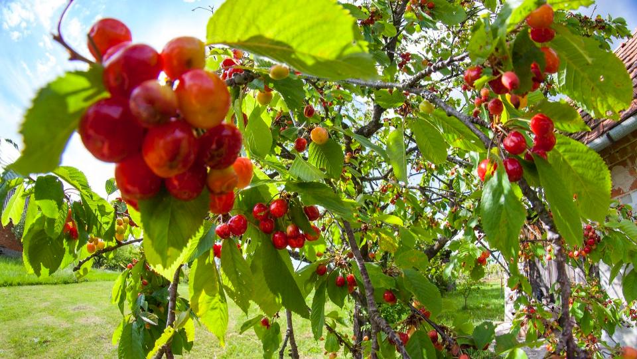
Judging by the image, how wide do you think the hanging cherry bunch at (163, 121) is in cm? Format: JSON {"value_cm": 5.5}
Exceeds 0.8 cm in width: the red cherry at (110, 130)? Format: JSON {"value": true}
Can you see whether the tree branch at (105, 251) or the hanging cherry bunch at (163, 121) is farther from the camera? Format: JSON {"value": "tree branch"}
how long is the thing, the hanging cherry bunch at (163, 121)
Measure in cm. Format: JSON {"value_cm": 8.8}
